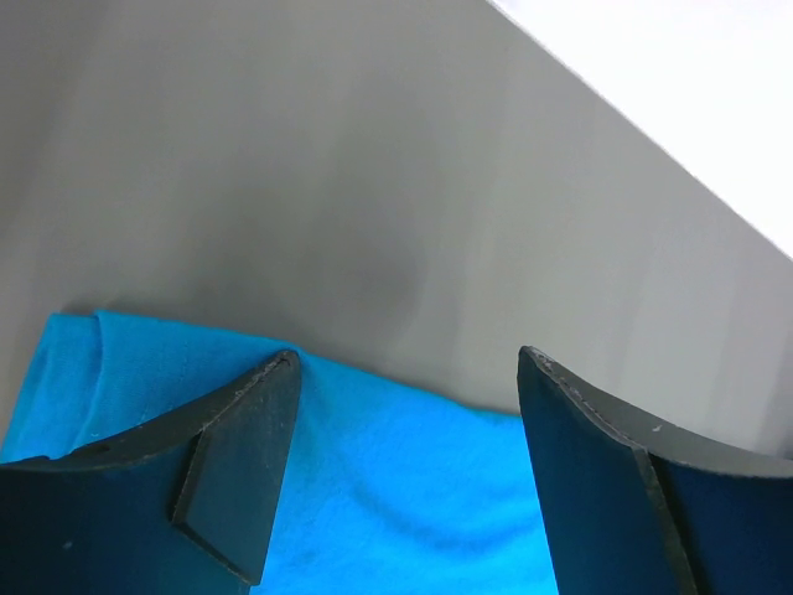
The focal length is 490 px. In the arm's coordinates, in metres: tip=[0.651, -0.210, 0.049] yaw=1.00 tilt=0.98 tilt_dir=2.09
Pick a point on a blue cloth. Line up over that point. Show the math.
Blue cloth: pixel (409, 496)
Going straight down, the gripper lands at: (374, 352)
Error right in the image ~ 0.013 m
Error up in the image ~ -0.054 m
Image right, in the arm's axes = (cos(yaw), sin(yaw)) = (cos(1.00), sin(1.00)) = (0.540, 0.841)
Image up, in the arm's axes = (-sin(yaw), cos(yaw)) = (-0.841, 0.540)
Move = error right * image right + error up * image up = 0.013 * (0.540, 0.841) + (-0.054) * (-0.841, 0.540) = (0.052, -0.018) m
New position = tip + move = (0.651, -0.210) + (0.052, -0.018) = (0.703, -0.228) m
Distance to move = sqrt(0.052**2 + (-0.018)**2) = 0.055 m
Lined up before moving (within 0.02 m)? 0.055 >= 0.02, so no
